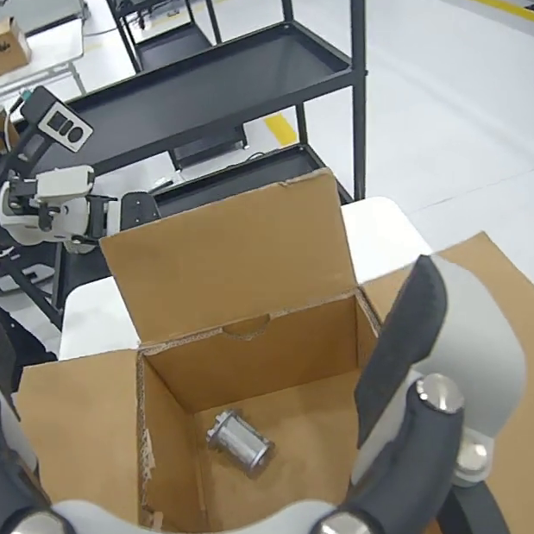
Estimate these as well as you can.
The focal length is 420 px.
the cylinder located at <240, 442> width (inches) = 1.8
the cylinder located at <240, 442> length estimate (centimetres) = 7.0
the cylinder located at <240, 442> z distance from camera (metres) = 0.444
